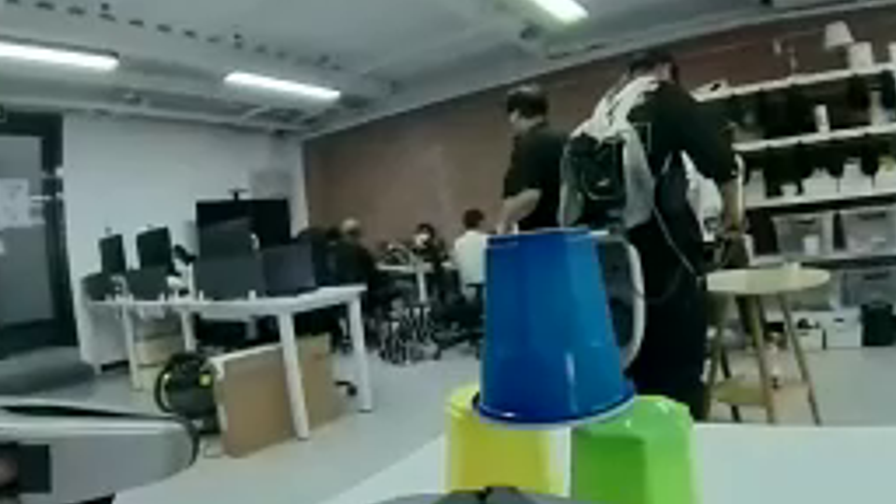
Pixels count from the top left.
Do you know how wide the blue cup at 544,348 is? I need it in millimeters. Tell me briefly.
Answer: In reality, the blue cup at 544,348 is 53 millimeters wide.
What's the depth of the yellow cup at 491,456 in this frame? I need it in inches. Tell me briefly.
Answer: The depth of the yellow cup at 491,456 is 9.1 inches.
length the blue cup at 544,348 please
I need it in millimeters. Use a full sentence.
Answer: At its longest, the blue cup at 544,348 measures roughly 76 millimeters.
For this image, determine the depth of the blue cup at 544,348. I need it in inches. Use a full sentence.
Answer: The blue cup at 544,348 has a depth from the camera of 8.0 inches.
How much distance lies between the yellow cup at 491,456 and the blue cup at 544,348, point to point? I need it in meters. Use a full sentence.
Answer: The distance separating the yellow cup at 491,456 and the blue cup at 544,348 is roughly 0.065 meters.
